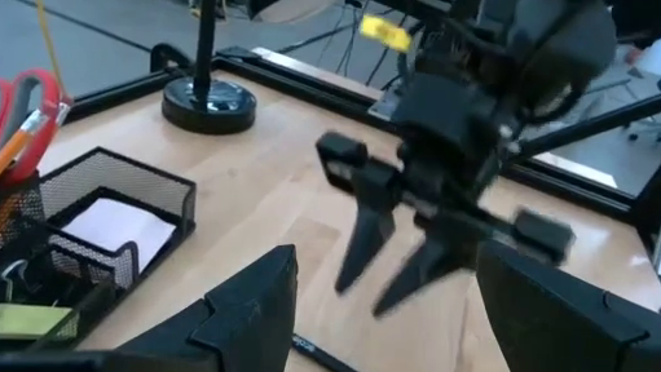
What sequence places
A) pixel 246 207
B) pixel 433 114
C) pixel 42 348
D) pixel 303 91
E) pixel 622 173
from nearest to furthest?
pixel 433 114 < pixel 42 348 < pixel 246 207 < pixel 303 91 < pixel 622 173

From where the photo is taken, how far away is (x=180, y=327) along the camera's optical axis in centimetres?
6.5

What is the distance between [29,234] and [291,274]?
10.93 inches

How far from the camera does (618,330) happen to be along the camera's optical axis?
2.32 inches

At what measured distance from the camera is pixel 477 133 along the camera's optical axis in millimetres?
234

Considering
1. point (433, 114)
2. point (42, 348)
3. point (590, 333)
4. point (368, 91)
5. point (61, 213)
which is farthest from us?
point (368, 91)

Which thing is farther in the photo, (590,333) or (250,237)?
(250,237)

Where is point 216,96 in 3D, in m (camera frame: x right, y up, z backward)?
(-0.158, 0.125, -0.588)

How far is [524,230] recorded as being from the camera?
0.231 meters

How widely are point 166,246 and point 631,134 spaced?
4285 mm

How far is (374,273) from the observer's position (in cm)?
40.5

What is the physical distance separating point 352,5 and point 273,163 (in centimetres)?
101.6

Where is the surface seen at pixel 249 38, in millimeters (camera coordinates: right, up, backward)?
(-705, 1289, -3654)

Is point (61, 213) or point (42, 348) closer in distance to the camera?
point (42, 348)

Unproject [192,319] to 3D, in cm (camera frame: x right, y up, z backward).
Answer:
(-2.2, -2.1, -6.8)

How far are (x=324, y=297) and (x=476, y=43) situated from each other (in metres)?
0.238

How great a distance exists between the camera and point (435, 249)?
0.829 feet

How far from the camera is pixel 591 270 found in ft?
1.603

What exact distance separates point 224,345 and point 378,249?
0.757 feet

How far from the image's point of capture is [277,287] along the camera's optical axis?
0.280 ft

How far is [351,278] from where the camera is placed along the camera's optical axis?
267 millimetres

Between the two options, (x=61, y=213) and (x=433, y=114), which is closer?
(x=433, y=114)

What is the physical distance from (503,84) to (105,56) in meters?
3.201
